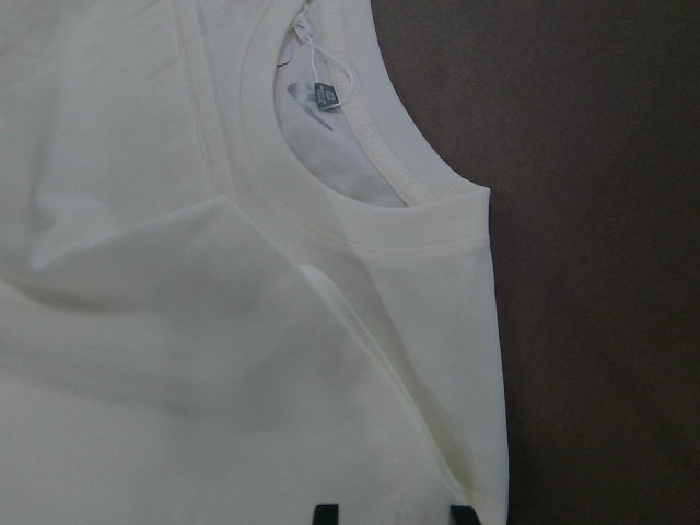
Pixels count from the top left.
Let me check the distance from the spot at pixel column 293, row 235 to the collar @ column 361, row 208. roughly 3.6 cm
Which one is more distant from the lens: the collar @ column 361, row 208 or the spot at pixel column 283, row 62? the spot at pixel column 283, row 62
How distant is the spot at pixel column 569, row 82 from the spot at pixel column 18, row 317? roughly 30.3 cm
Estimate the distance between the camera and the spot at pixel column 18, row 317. roughly 26.7 cm
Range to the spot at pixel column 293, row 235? roughly 24.8 cm
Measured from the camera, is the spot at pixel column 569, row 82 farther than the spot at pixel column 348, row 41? no
